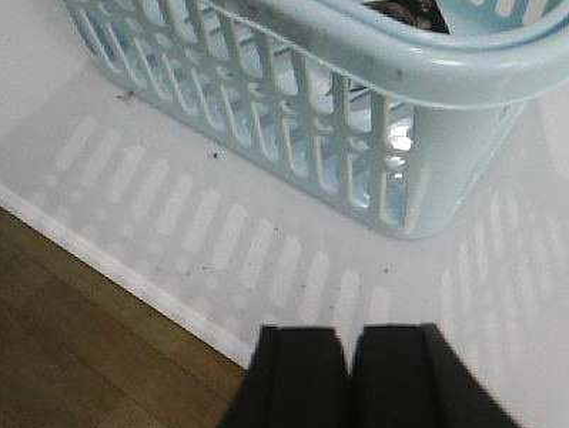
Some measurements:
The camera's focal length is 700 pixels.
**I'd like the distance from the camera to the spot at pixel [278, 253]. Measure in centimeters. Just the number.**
39.2

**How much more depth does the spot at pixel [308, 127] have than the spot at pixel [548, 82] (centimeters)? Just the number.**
11.0

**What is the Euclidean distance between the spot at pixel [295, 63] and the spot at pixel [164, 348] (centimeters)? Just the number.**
95.3

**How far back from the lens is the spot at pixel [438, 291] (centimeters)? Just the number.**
37.6

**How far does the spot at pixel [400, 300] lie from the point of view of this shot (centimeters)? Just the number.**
37.5

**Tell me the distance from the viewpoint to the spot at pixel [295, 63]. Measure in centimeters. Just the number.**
29.2

